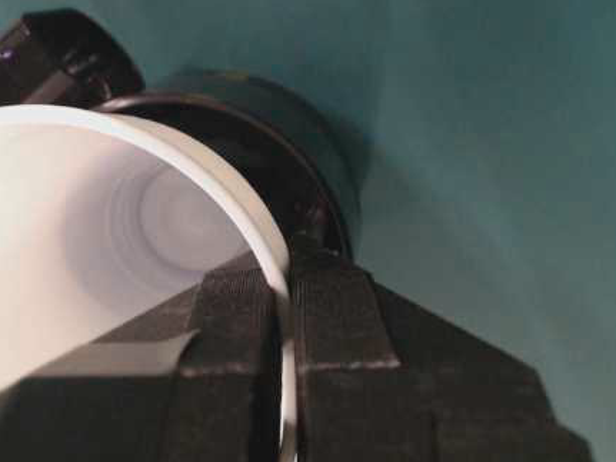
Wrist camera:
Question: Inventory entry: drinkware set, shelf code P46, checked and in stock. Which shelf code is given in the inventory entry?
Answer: Shelf code P46

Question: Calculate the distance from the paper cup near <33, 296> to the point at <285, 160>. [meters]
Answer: I get 0.055m.

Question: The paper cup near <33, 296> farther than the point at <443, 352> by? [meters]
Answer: Estimated 0.076m.

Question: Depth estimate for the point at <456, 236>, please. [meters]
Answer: I'd say 0.251m.

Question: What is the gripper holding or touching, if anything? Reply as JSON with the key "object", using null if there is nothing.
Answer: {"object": "white cup"}

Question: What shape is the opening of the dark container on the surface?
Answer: The opening of the dark container is round.

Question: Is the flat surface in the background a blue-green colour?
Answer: Yes, the background surface is blue-green.

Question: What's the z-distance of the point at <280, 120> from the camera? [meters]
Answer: Estimated at 0.193m.

